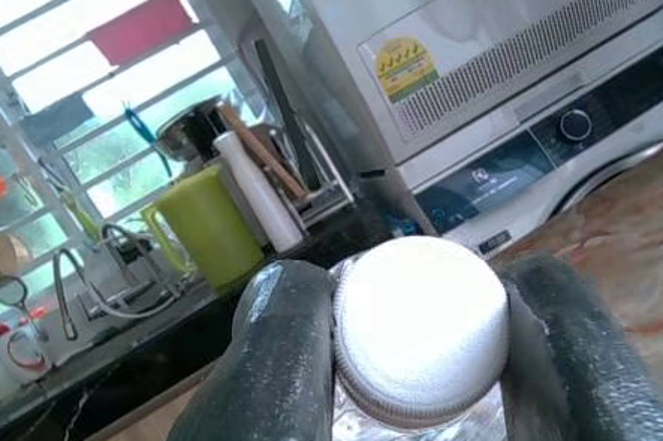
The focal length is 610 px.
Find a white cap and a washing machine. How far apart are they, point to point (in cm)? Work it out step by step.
White cap: pixel (419, 304), depth ~ 9.2 cm
Washing machine: pixel (416, 14), depth ~ 88.7 cm
Difference across the image ~ 36.8 cm
Depth difference = 88.7 - 9.2 = 79.5 cm
Total distance = sqrt(difference across the image**2 + depth difference**2) = sqrt(36.8**2 + 79.5**2) = 87.6 cm
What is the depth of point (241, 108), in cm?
139.7
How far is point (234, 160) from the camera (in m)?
0.991
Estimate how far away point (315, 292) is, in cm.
8.8
